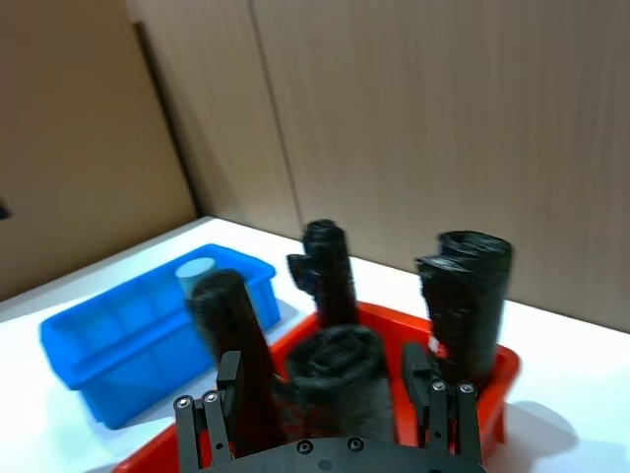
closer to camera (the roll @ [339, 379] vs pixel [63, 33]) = roll @ [339, 379]
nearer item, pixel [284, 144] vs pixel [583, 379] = pixel [583, 379]
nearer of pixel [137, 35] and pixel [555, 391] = pixel [555, 391]
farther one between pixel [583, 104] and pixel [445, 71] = pixel [445, 71]
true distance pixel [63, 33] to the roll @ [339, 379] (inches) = 34
